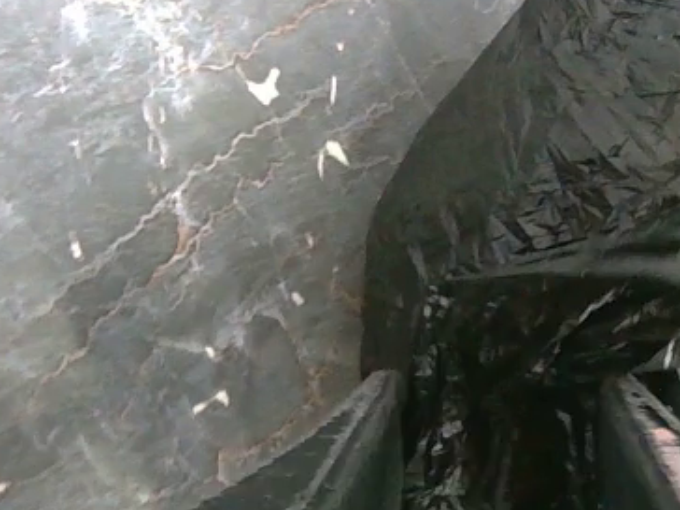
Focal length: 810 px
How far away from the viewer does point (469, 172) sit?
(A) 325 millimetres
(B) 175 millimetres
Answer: B
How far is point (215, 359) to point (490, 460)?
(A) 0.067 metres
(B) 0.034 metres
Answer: A
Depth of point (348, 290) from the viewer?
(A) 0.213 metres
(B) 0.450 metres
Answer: A
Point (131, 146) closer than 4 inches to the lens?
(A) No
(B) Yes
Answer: A
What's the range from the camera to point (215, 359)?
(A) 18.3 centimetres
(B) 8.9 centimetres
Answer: A
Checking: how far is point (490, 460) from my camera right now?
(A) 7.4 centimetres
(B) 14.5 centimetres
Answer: B
